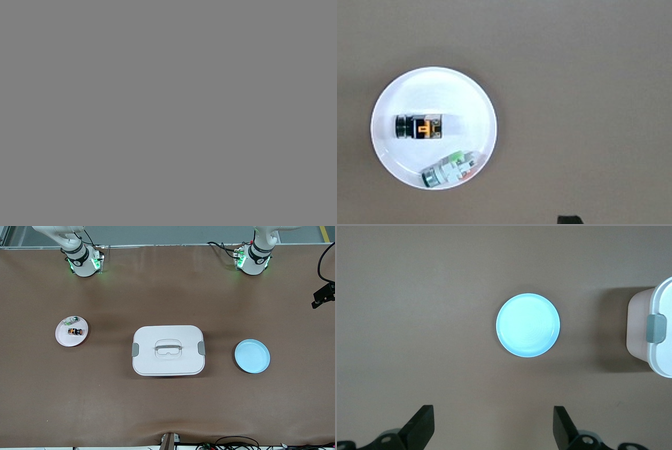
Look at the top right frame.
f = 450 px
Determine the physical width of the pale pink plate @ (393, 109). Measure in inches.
7.3 in.
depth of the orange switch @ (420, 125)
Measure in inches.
25.3 in.
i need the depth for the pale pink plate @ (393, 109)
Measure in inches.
26.0 in.
